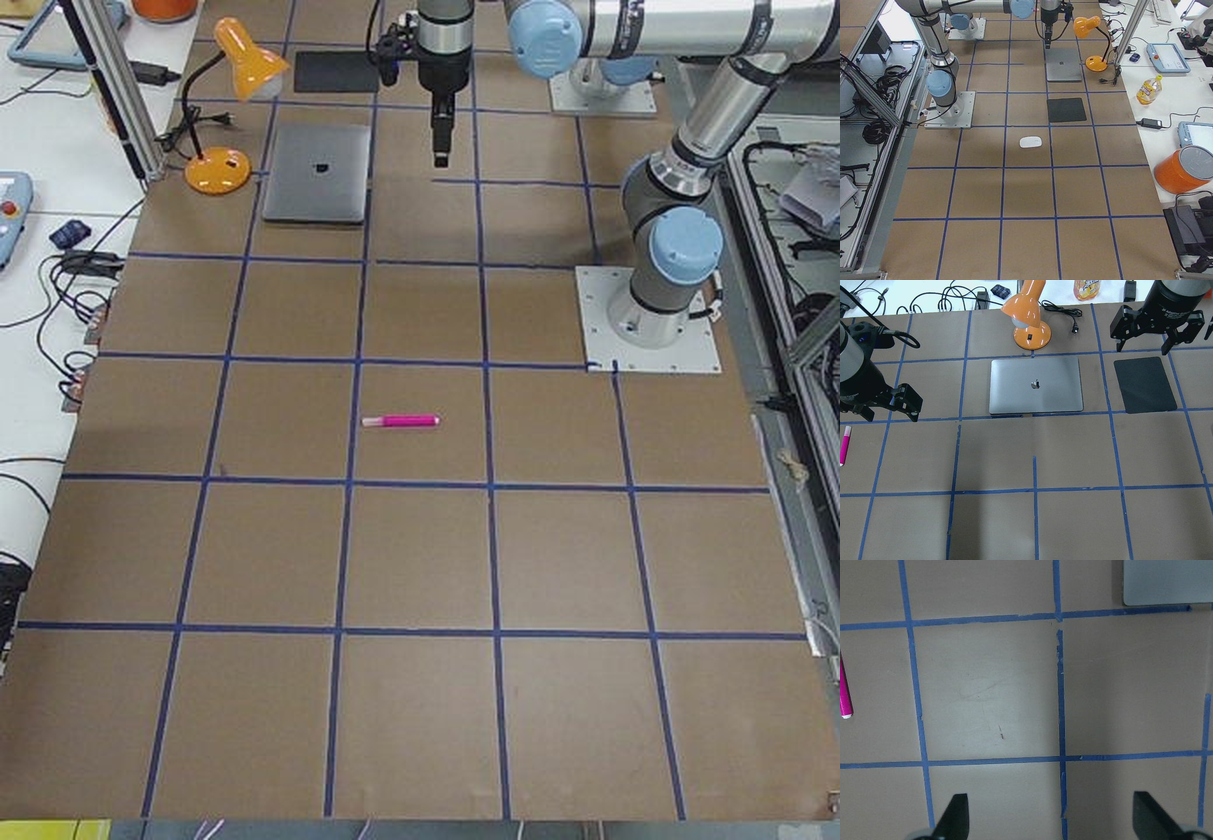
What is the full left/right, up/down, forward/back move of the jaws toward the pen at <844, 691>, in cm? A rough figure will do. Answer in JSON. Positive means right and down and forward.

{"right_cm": -32, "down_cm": -4, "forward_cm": 29}

